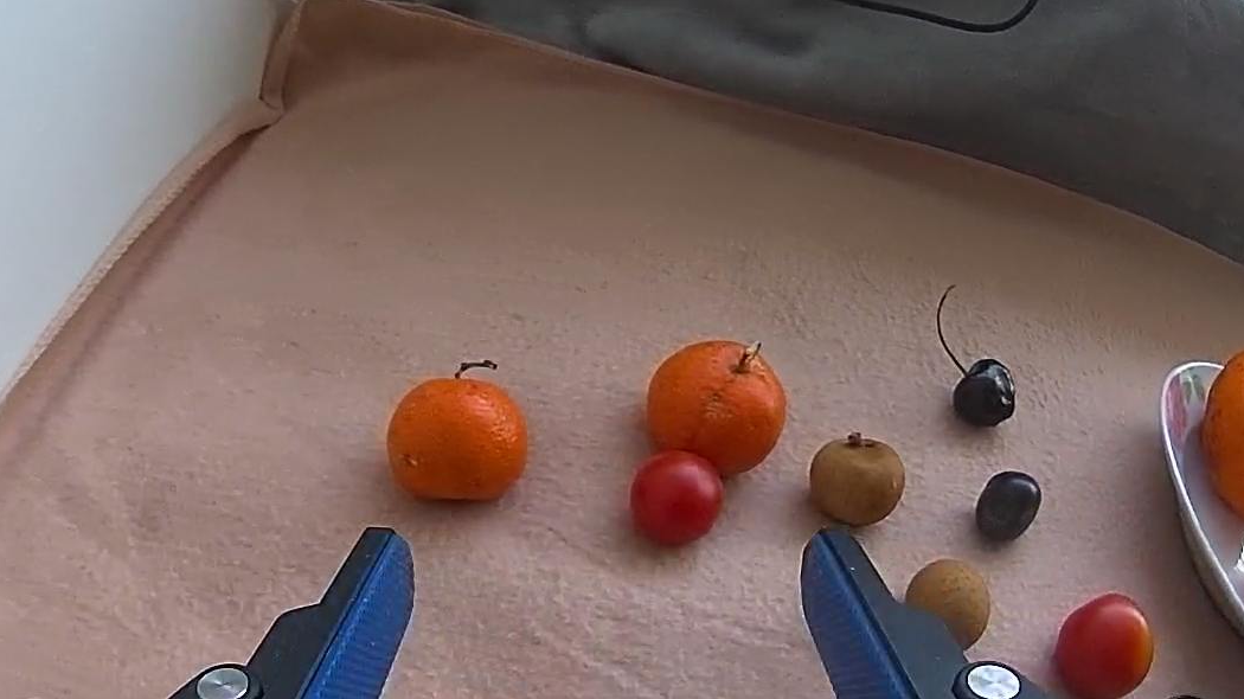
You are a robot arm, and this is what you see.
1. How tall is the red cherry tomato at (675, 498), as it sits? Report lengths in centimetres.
1.6 cm
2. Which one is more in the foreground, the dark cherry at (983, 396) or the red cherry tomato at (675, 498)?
The red cherry tomato
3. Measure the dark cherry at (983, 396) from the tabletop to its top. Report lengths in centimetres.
1.8 cm
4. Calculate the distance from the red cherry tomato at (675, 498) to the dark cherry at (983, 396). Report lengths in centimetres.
13.1 cm
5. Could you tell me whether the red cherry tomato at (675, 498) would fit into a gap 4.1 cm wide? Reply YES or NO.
YES
